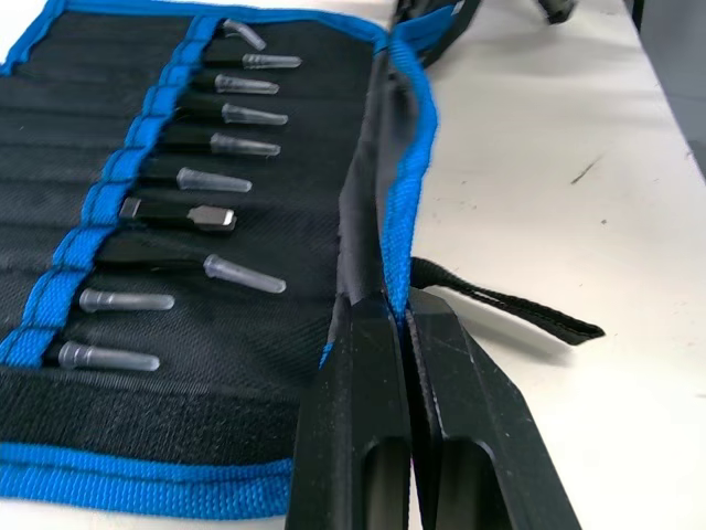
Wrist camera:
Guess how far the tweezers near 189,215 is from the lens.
roughly 14.2cm

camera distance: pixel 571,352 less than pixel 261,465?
no

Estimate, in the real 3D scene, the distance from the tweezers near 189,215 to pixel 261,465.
roughly 8.1cm

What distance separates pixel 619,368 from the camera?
roughly 12.3cm

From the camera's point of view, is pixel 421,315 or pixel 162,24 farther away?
pixel 162,24

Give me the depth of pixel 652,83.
roughly 20.6cm

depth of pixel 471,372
roughly 6.5cm

